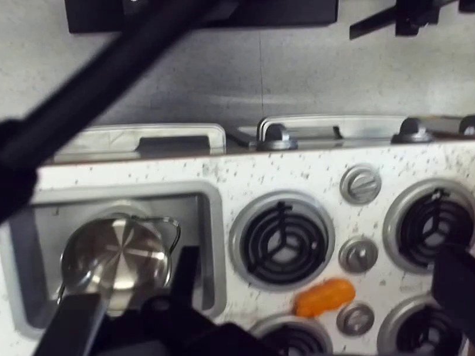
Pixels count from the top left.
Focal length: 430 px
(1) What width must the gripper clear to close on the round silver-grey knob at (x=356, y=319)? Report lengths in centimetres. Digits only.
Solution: 5
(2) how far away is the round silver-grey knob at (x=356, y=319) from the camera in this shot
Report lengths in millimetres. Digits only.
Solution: 581
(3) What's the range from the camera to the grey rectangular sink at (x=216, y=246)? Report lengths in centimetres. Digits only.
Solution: 53
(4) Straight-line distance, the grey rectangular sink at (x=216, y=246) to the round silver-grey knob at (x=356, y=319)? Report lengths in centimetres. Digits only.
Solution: 22
